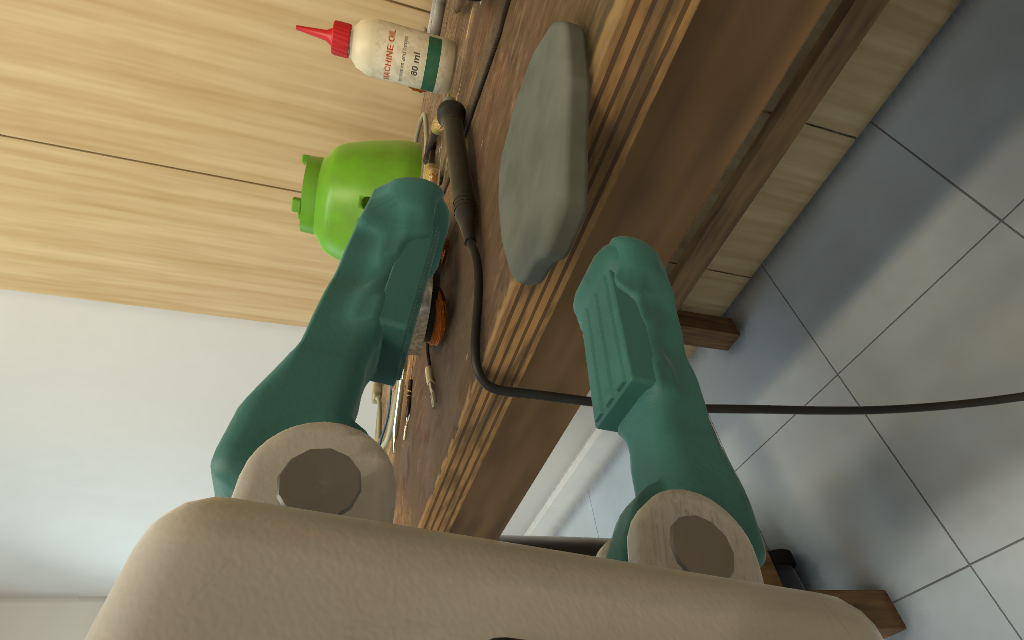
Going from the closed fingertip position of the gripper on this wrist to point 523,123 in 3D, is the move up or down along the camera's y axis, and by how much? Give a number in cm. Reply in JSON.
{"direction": "up", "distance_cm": 4.6}

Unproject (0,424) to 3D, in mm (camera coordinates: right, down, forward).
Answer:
(-1124, 230, 1187)

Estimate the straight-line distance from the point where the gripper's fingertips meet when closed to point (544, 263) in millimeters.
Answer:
21

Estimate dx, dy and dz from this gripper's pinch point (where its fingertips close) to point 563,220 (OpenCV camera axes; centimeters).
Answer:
(1.1, -0.8, 0.4)

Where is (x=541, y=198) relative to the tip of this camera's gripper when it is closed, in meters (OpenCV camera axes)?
(0.007, -0.016, 0.018)

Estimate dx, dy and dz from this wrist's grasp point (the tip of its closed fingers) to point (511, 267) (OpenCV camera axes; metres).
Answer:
(-0.001, 0.000, 0.037)

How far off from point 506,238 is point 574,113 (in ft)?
0.159

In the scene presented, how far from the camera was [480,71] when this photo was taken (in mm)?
290

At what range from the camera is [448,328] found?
11.50 inches

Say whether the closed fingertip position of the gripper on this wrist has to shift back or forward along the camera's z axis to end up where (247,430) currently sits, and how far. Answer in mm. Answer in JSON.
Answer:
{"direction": "back", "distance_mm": 55}

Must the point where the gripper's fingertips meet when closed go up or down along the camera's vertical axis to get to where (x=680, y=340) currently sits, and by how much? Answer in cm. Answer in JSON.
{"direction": "down", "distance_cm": 1.9}

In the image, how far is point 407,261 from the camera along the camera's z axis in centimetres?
9.7

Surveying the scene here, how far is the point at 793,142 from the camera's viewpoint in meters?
0.885

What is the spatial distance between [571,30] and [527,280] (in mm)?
66

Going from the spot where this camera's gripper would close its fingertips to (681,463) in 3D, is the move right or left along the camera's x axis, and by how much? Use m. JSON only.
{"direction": "right", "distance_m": 0.026}

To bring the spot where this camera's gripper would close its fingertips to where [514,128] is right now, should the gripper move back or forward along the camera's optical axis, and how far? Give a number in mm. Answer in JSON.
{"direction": "forward", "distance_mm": 57}

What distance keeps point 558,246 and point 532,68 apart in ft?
0.232

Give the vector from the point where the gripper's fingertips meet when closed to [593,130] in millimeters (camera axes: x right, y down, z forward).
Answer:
(21, -36, 22)

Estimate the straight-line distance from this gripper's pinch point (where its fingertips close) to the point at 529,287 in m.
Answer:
0.060

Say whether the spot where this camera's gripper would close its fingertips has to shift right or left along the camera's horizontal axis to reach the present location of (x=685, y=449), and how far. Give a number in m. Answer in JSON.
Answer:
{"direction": "right", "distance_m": 0.027}
